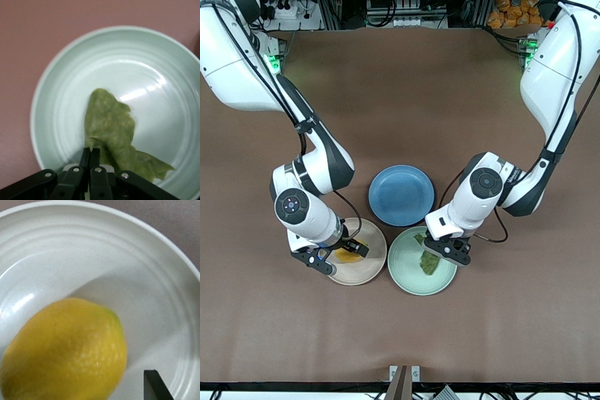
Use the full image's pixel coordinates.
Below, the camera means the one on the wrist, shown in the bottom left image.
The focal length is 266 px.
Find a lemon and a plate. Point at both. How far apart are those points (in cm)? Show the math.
Lemon: at (62, 362), depth ≈ 12.5 cm
Plate: at (68, 229), depth ≈ 16.4 cm
Difference in the image plane ≈ 7.0 cm
Depth difference = 16.4 − 12.5 = 3.9 cm
Distance = √(difference in the image plane² + depth difference²) = √(7.0² + 3.9²) = 8.0 cm
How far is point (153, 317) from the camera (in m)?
0.170
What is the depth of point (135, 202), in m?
0.168
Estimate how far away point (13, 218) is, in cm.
16.0
